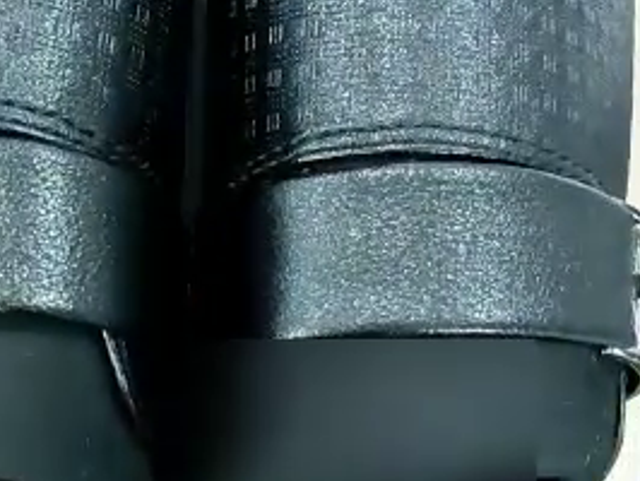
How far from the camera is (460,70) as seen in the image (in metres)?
0.110

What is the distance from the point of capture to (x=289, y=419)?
9.9 cm

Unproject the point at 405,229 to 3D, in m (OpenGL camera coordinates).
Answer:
(0.010, 0.001, -0.105)

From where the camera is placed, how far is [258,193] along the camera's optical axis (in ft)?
0.375

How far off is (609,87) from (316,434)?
0.221ft

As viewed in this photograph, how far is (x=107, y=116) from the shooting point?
11.2 centimetres

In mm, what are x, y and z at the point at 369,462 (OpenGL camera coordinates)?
(6, -25, -96)

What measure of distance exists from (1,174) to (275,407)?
0.144 feet

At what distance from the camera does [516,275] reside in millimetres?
106

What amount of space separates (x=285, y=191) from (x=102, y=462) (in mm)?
42

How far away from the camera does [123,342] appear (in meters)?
0.108

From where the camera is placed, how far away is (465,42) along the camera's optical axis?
111mm

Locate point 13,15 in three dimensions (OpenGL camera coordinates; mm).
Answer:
(-39, 29, -105)

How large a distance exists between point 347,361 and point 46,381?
3.7 centimetres

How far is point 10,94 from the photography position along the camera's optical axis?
104 millimetres

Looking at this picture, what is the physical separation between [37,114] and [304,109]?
35 millimetres

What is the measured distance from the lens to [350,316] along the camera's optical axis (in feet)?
0.345
